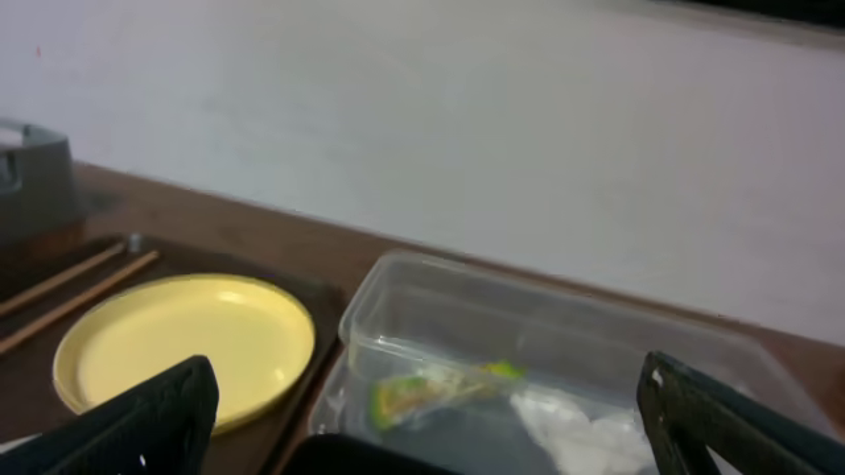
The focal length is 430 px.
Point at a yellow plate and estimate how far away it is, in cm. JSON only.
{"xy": [225, 317], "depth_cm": 40.3}
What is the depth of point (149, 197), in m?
0.624
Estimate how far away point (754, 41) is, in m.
0.482
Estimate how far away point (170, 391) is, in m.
0.082
